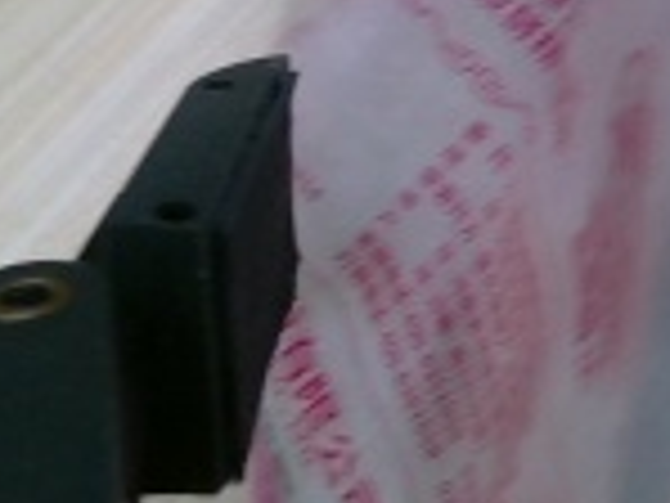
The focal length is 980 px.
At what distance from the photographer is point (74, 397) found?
6.6 centimetres

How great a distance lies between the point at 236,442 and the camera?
0.285 ft

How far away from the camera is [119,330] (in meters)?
0.077

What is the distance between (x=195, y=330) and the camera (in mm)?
81

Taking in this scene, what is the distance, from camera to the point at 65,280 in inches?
3.06

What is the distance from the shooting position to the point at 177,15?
25.4 cm

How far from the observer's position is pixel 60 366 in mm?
69

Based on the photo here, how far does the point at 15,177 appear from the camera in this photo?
0.234m

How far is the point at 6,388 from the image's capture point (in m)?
0.068
